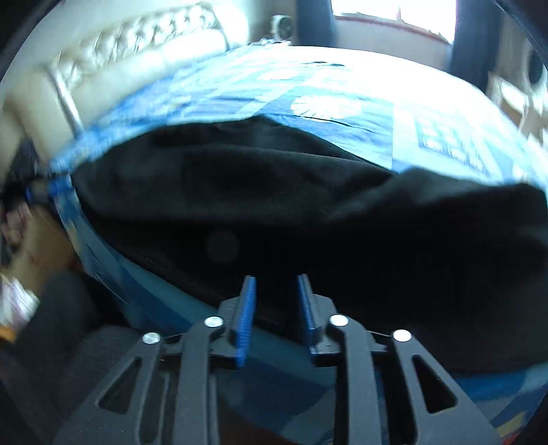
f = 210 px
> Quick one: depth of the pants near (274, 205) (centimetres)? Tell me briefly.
Depth: 15.0 centimetres.
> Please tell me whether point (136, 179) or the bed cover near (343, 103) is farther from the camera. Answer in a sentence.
The bed cover near (343, 103) sits farther back.
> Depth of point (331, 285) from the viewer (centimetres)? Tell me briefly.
13.5 centimetres, roughly.
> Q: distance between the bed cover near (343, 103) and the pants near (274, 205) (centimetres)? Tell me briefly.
Roughly 30.8 centimetres.
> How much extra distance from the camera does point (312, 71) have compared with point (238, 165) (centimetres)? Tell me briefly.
By about 33.3 centimetres.
